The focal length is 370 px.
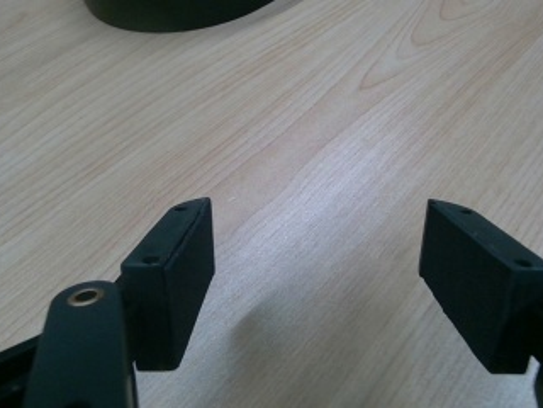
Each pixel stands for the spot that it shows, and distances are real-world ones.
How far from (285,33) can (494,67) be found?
4.38 inches

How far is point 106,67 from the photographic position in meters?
0.207

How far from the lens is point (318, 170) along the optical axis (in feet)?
0.496

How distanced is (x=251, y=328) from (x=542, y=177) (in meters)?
0.124

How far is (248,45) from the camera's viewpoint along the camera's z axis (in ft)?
0.680

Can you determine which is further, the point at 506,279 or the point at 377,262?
the point at 377,262

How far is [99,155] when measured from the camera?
0.168 metres

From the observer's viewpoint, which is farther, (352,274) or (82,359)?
(352,274)

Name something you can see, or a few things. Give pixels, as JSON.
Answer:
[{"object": "tray", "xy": [170, 12]}]

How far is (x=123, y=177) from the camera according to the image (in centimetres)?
15.9

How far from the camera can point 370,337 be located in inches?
4.42

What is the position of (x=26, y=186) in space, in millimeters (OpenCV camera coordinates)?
(-106, -8, 162)

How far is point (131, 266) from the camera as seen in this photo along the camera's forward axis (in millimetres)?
69

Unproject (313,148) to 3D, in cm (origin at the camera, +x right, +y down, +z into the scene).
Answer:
(1.8, -2.4, 15.8)

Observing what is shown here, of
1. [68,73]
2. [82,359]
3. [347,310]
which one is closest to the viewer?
[82,359]

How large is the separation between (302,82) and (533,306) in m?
0.147

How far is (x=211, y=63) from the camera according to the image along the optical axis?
201mm
